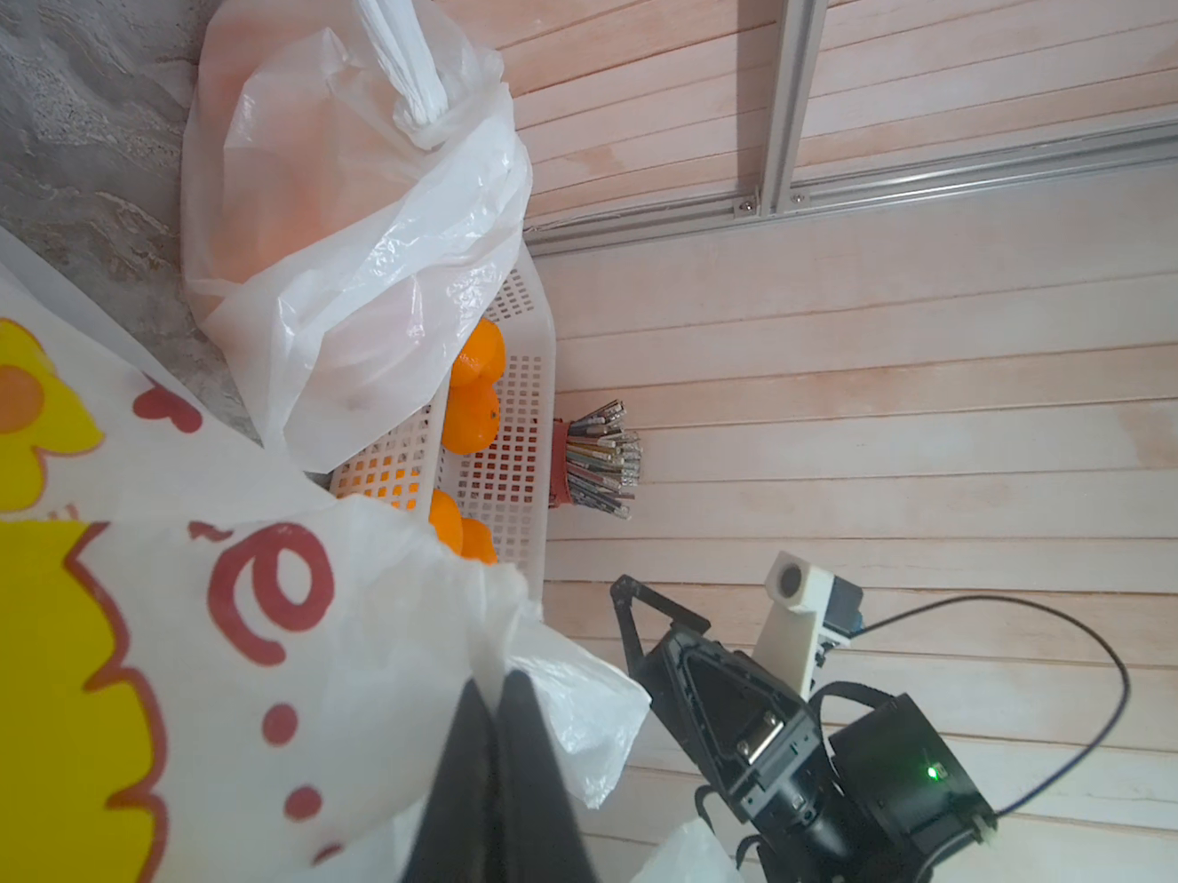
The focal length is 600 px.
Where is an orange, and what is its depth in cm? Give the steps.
Location: (470, 414)
Edge pixels: (471, 385), (471, 453)
Span in pixels = 453 − 385 = 68 px
Actual span ≈ 6.2 cm
Distance from the camera = focal length × actual span / span in pixels = 600 × 6.2 / 68 = 54.7 cm
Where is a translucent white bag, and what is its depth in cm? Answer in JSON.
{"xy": [357, 170], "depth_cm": 29.4}
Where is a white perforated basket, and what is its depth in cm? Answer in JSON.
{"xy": [499, 481], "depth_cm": 61.8}
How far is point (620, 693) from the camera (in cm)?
12.8
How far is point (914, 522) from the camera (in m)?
0.67
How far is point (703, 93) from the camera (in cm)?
60.3
